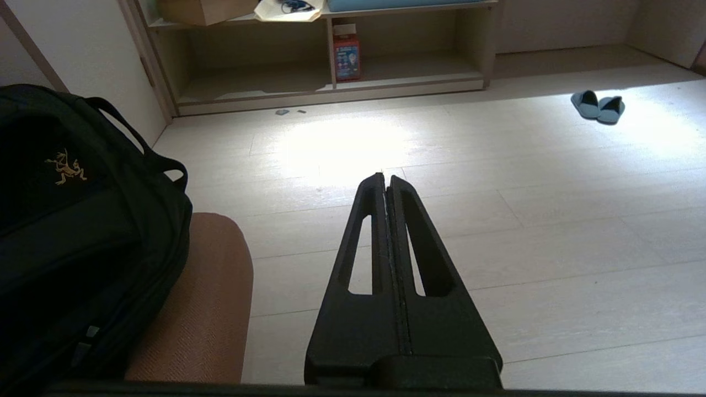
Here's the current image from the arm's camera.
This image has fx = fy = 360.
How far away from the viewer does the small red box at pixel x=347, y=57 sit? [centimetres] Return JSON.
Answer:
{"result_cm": 179.3}
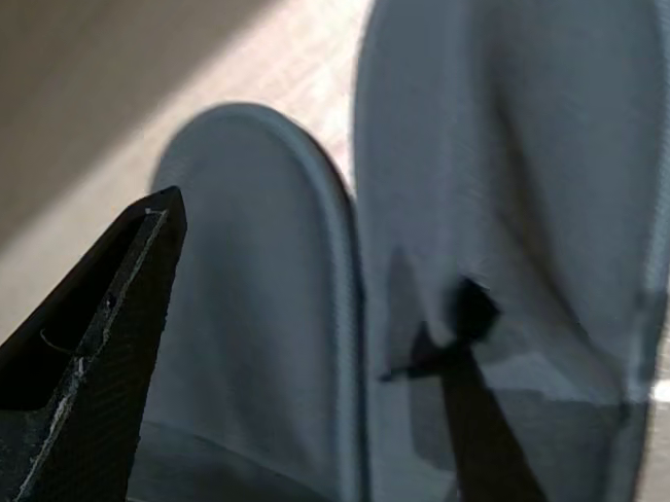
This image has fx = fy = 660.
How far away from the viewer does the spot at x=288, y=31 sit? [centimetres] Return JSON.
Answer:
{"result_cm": 26.1}
